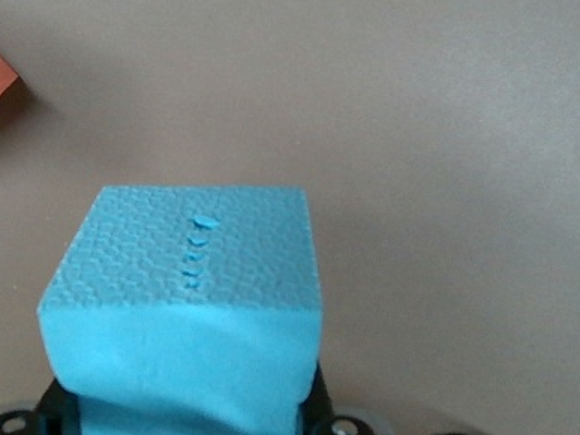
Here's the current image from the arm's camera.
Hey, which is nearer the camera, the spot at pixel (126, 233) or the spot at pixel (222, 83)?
The spot at pixel (126, 233)
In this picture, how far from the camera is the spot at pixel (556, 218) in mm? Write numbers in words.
Three hundred fifty-two millimetres
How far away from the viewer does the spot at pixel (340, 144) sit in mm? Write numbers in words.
Three hundred twenty-eight millimetres
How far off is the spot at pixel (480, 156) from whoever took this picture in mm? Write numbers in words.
Three hundred thirty-five millimetres
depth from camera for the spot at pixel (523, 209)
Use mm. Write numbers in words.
Three hundred forty-nine millimetres
